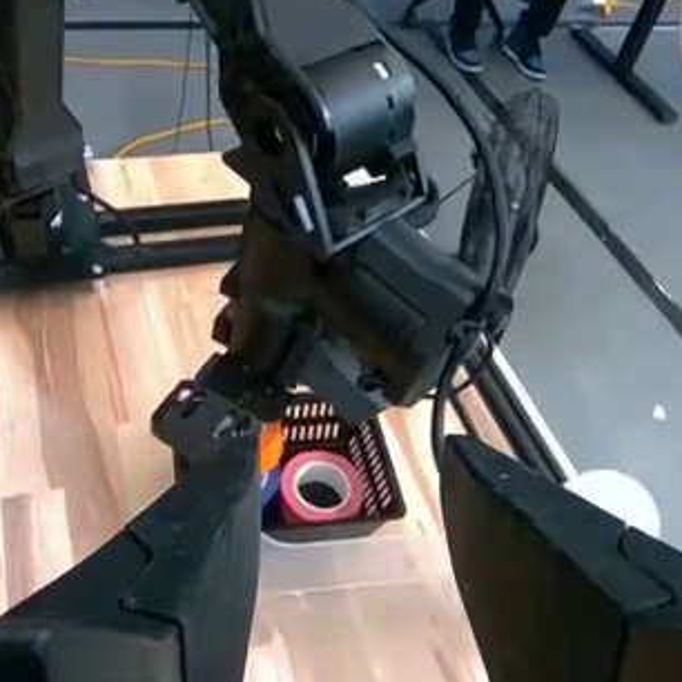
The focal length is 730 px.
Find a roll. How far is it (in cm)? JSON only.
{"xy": [319, 484], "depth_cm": 54.6}
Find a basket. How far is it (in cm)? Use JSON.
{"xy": [315, 431], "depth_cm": 57.8}
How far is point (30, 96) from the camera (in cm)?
52.5
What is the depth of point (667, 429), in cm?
177.2
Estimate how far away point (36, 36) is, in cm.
49.3
